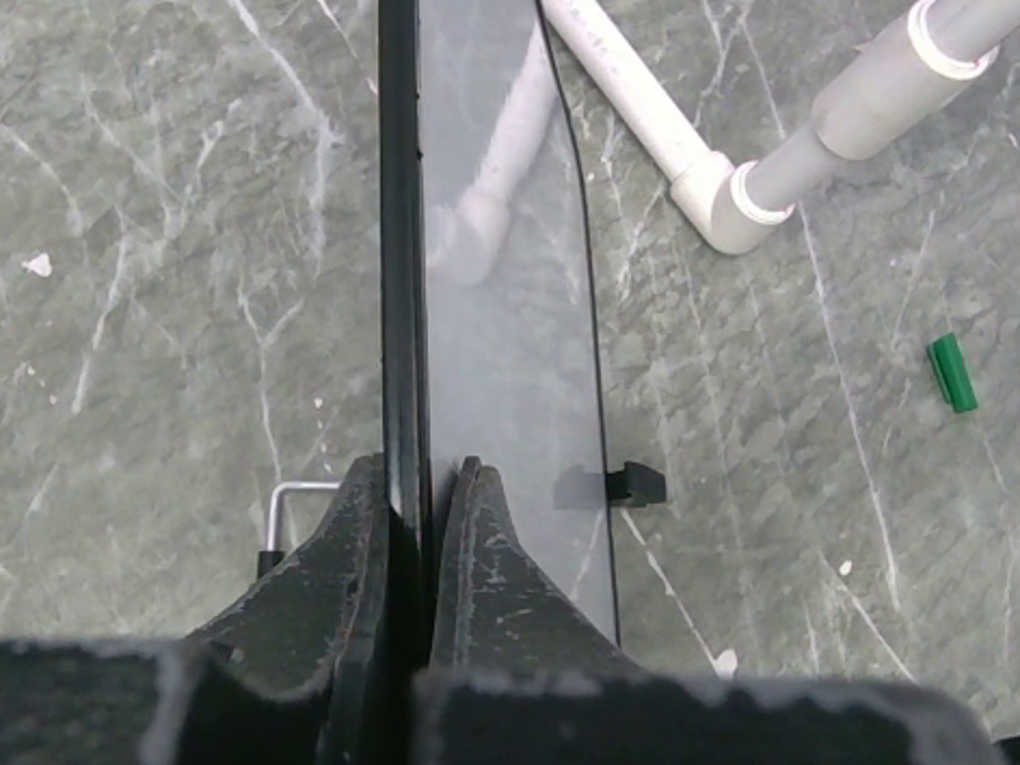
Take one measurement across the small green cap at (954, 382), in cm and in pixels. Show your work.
True span ≈ 4.0 cm
Opposite edges: (939, 338), (964, 412)
Span in pixels = √((964 - 939)² + (412 - 338)²) = 78 px
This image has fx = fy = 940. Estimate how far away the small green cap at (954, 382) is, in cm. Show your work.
Depth = focal length × true span / span in pixels = 940 × 4.0 / 78 = 48.2 cm
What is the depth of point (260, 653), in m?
0.07
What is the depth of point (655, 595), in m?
0.43
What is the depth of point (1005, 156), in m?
0.55
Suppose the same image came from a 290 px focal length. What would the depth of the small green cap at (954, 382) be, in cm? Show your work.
Depth = focal length × true span / span in pixels = 290 × 4.0 / 78 = 14.9 cm
